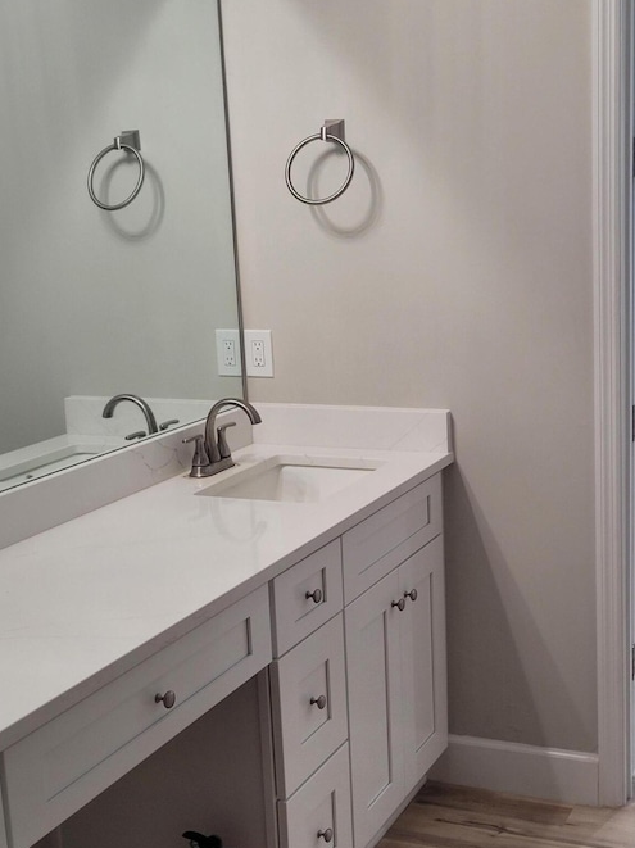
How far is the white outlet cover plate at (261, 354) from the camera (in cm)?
290.4
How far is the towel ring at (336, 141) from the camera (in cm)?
267.8
